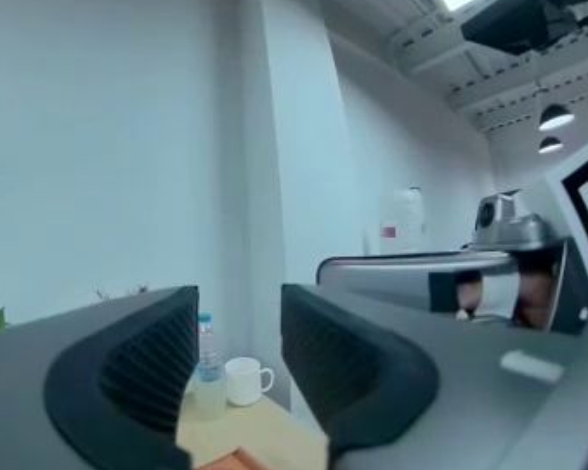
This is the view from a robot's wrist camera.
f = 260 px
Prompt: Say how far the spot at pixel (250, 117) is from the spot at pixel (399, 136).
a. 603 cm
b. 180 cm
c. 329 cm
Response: b

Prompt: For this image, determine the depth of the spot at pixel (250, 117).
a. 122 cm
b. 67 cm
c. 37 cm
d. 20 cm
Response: a

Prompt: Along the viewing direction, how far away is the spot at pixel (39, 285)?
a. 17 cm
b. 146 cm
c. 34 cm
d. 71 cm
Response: d

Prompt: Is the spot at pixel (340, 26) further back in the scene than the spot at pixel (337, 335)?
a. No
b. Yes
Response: b

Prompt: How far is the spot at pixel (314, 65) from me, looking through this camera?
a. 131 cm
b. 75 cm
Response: a

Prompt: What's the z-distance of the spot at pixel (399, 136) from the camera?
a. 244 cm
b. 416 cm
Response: a

